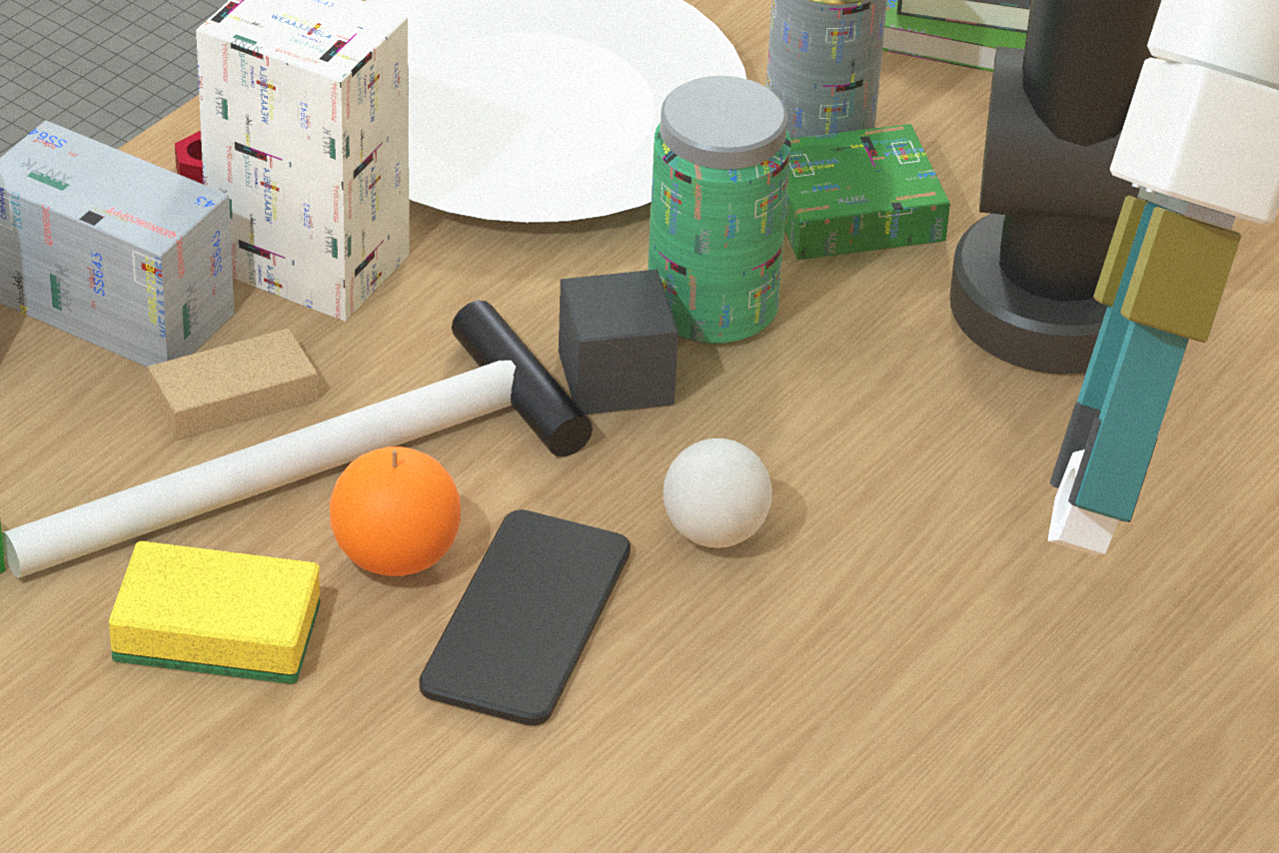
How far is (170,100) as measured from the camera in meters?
3.850

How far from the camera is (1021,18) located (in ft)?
7.727

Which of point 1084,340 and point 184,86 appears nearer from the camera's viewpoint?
point 1084,340

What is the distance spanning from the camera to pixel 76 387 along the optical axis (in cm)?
211.2

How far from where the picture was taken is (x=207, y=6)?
3.971 meters

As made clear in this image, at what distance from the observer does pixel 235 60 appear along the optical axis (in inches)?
81.94

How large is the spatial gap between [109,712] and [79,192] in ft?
1.056

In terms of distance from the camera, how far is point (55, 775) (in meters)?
1.896

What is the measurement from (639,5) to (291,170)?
0.344m

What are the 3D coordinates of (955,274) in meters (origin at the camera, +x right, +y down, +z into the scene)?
(0.176, -0.085, 2.164)

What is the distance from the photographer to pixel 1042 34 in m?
2.029

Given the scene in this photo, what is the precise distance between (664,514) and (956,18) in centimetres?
46.6

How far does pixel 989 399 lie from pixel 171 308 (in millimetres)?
448

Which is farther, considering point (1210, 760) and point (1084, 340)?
point (1084, 340)

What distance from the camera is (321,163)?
209.5 cm

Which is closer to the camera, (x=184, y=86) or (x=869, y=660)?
(x=869, y=660)

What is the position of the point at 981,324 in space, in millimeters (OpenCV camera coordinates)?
(189, -57, 2148)
